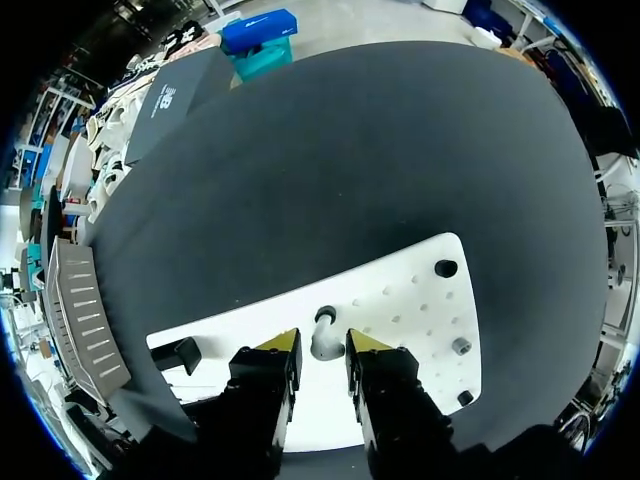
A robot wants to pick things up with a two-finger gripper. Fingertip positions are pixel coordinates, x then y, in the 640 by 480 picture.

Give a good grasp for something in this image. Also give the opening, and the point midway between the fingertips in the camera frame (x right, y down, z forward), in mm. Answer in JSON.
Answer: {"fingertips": [[182, 321], [213, 376]], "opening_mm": 51, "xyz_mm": [-100, 78, 132]}

